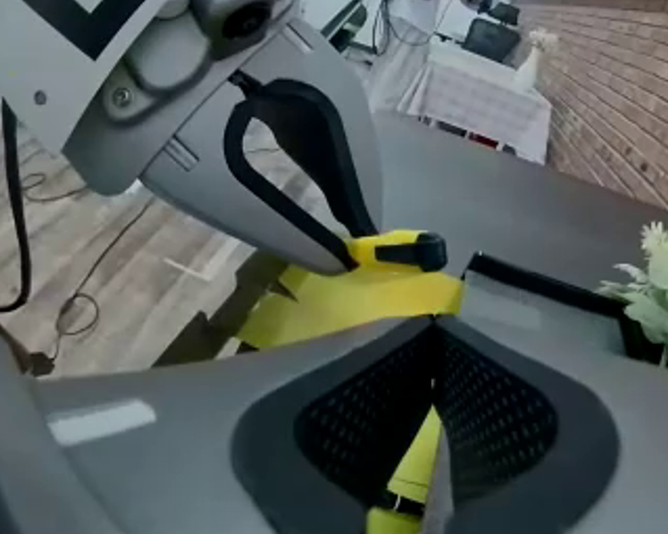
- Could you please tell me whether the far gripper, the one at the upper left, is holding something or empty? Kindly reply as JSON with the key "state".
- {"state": "holding something"}
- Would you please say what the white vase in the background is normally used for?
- Holding flowers
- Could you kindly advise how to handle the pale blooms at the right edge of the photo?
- Please hold them gently by the stem so the petals aren't crushed.
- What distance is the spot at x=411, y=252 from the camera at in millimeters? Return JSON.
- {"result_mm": 102}
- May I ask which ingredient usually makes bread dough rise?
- Yeast
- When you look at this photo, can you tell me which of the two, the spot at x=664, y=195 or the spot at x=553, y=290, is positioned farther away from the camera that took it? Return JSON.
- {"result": "spot at x=664, y=195"}
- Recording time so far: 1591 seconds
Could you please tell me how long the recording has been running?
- The recording has been running for 1591 seconds.
